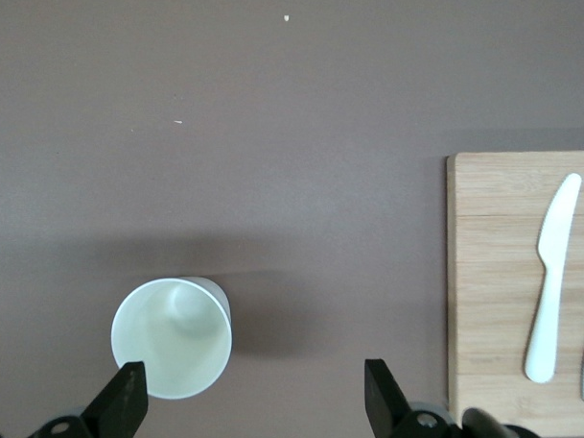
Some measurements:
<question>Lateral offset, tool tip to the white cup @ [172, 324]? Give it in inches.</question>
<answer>3 to the left</answer>
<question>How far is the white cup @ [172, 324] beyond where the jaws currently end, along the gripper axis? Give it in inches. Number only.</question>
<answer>5</answer>
